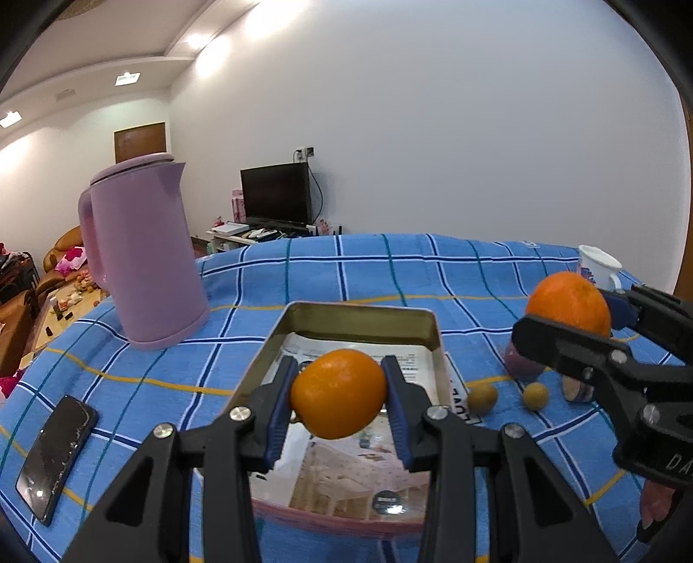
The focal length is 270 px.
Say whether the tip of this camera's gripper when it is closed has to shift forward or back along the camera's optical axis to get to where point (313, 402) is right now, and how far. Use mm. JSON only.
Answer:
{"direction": "back", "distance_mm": 42}

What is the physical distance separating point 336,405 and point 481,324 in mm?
275

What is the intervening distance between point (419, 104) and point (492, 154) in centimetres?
47.6

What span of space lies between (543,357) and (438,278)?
12.58 inches

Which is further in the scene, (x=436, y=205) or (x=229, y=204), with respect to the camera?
(x=229, y=204)

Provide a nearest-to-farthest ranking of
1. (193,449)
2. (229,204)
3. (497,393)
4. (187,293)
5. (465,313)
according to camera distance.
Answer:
(193,449)
(497,393)
(187,293)
(465,313)
(229,204)

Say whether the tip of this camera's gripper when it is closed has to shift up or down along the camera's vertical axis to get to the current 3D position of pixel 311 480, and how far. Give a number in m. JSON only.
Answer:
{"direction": "down", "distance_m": 0.089}

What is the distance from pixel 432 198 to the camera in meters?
1.315

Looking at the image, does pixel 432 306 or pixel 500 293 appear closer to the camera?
pixel 432 306

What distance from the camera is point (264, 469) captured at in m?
0.065

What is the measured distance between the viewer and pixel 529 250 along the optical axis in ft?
1.325

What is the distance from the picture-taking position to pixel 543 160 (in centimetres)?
85.4

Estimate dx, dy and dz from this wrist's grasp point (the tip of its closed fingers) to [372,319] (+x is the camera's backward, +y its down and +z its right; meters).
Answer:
(-0.136, -0.011, 0.033)

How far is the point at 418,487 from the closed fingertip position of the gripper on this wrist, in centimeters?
10.7

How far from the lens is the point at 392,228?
60.69 inches

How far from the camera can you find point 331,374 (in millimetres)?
94

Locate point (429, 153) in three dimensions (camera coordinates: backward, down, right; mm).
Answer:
(-1216, -765, 483)

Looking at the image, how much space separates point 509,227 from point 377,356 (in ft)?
4.131

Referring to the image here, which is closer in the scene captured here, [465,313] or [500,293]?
[465,313]

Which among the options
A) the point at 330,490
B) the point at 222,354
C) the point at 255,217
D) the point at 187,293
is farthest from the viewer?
the point at 255,217

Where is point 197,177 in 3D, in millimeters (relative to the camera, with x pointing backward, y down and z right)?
(-2737, -1489, -1777)

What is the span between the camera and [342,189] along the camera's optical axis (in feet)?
5.369

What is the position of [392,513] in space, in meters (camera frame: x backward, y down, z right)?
(-0.122, 0.136, 0.033)

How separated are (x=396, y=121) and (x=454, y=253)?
1244 mm

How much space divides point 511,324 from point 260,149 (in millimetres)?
2275

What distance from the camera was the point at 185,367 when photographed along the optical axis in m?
0.243

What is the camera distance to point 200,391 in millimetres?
214
